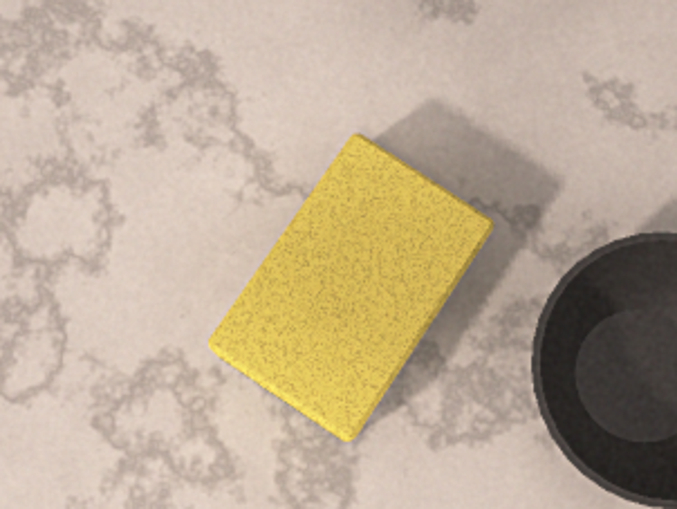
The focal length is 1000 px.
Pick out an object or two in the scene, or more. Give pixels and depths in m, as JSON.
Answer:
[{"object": "bowl", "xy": [669, 371], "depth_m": 0.376}, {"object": "sponge", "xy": [350, 288], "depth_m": 0.356}]

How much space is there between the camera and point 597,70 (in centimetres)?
40.5

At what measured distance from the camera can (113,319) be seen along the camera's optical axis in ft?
1.245

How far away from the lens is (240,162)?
1.290 ft

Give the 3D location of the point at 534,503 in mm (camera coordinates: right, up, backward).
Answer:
(73, -93, -369)

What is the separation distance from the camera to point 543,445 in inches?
14.70

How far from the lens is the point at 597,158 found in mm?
397

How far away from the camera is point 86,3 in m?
0.405

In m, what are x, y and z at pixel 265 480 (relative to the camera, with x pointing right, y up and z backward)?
(-0.027, -0.084, -0.368)

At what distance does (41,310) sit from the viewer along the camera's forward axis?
0.379 meters

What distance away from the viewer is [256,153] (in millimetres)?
394
